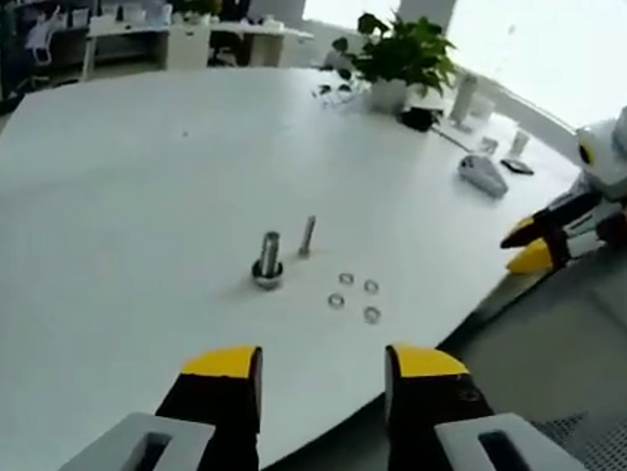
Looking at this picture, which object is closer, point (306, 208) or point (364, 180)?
point (306, 208)

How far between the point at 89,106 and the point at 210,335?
0.75 meters

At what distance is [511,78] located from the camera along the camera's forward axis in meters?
1.97

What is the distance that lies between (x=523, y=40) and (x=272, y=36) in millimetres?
2521

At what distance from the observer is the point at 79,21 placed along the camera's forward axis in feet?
9.48

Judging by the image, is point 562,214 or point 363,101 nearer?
point 562,214

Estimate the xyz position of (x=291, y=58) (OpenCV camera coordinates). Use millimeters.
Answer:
(-240, -1880, 2991)

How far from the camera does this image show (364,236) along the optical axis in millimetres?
462

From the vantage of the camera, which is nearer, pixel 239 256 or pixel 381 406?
pixel 381 406

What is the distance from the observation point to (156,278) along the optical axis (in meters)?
0.33

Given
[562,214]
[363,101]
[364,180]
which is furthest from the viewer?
[363,101]

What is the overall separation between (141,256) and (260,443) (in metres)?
0.25

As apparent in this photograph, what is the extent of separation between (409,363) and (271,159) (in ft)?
1.75

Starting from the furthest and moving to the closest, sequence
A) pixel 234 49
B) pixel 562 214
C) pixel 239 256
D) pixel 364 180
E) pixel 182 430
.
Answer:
pixel 234 49
pixel 364 180
pixel 239 256
pixel 562 214
pixel 182 430

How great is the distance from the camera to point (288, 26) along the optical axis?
3790mm

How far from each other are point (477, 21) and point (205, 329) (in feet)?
9.64

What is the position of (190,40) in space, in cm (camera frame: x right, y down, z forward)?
(-114.7, -175.5, 233.3)

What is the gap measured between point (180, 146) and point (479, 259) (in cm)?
58.3

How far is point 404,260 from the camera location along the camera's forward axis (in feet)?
1.44

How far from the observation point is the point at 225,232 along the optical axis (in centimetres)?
41.0

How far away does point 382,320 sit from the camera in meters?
0.35

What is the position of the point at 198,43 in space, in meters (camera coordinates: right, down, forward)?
(-1.087, -1.746, 2.386)

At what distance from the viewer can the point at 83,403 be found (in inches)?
7.84
